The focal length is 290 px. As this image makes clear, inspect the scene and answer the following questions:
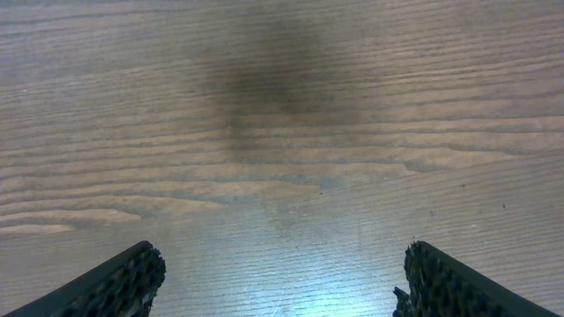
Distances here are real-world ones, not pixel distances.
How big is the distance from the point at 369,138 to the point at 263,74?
0.114 meters

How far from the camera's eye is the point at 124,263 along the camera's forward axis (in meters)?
0.076

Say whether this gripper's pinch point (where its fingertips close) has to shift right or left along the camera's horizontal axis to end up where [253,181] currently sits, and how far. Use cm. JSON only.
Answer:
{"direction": "left", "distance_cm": 2.6}

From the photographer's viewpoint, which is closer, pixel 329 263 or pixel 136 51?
pixel 329 263

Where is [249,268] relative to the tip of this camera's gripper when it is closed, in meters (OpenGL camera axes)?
(-0.029, -0.061, -0.152)

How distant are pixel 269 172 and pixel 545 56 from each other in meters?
0.280

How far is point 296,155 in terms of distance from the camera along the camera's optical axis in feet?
0.846

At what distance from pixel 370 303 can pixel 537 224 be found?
0.532ft

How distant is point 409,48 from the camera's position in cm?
26.8

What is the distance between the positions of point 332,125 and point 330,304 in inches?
6.13

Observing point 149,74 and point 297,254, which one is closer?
point 297,254

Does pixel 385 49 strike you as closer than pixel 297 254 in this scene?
No

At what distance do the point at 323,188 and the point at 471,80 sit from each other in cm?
17.2

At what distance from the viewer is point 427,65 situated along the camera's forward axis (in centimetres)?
26.6

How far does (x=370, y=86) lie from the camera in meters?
0.264

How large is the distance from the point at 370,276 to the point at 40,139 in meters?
0.323

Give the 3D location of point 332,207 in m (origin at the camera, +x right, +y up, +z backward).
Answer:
(0.043, -0.043, -0.252)

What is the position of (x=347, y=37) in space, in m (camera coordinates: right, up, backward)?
(0.060, 0.115, -0.270)

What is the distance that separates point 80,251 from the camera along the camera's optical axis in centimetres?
25.0

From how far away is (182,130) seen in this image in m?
0.261

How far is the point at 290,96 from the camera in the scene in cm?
26.4

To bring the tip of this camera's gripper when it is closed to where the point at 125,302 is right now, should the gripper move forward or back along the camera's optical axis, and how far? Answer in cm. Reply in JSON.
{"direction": "back", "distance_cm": 2.0}

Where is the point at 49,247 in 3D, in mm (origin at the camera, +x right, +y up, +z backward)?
(-208, -79, -251)

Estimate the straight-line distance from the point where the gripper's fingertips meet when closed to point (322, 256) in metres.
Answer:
0.164

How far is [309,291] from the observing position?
0.802ft
